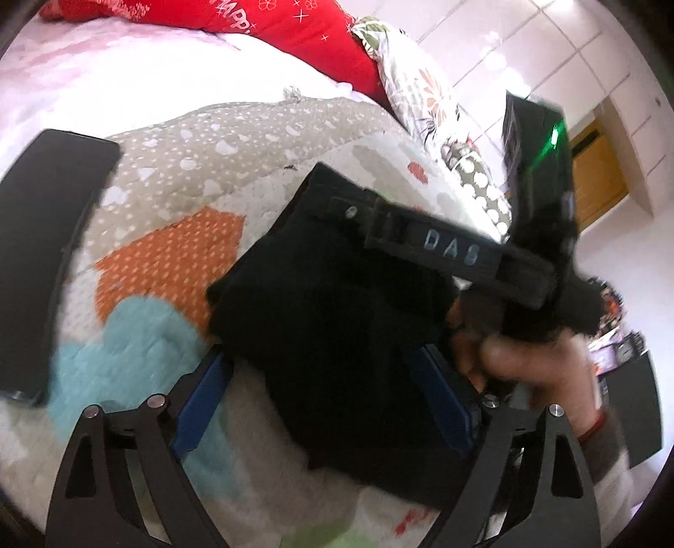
Q1. In this picture, how far from the camera is the heart-print quilt near (169, 261), in cm?
A1. The depth is 11.3 cm.

Q2. which one is more distant pixel (523, 325) or pixel (207, 156)
A2. I'd go with pixel (207, 156).

Q3. What's the camera's distance to the pants near (337, 321), in cm?
A3. About 12.3 cm from the camera.

Q4. Please tell me the depth of pixel (383, 455) as seen from the camera. Answer in cm.
A4. Close to 11.0 cm.

Q5. Does pixel (339, 302) lie farther from the camera than pixel (386, 85)? (yes/no)
A5. No

Q6. What depth does the camera see pixel (412, 363) at, in cm?
A6. 11.1 cm, roughly.

Q7. The pants near (337, 321) from pixel (383, 455), distance, in cm?
A7. My estimate is 7.8 cm.

Q8. Has pixel (112, 278) got more than 6 cm of space between it and the camera? (yes/no)
A8. Yes

